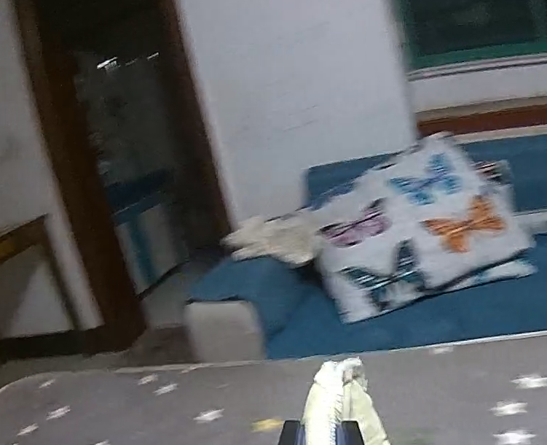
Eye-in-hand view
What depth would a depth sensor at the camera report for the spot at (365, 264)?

1.52 meters.

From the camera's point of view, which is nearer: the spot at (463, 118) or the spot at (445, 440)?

The spot at (445, 440).

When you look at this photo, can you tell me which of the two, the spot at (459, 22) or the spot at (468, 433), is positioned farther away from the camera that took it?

The spot at (459, 22).

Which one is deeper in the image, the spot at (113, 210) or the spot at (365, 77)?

The spot at (113, 210).

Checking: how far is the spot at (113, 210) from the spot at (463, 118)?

1.96 meters.

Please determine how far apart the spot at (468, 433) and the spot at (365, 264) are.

1.10 meters.

